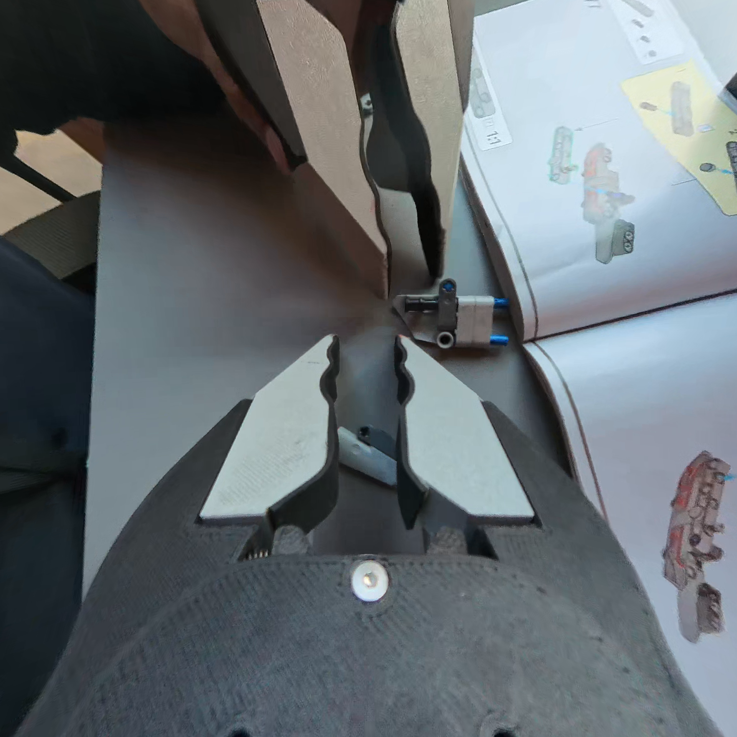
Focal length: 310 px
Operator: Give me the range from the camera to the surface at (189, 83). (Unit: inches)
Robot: 7.5 inches
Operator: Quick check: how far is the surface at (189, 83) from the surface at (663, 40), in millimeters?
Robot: 265 millimeters
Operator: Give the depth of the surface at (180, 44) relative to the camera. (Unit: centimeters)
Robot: 13.5 centimeters
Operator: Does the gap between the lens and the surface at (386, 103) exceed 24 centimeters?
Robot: no
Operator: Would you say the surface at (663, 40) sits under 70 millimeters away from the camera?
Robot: no
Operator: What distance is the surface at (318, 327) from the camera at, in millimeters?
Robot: 165 millimeters
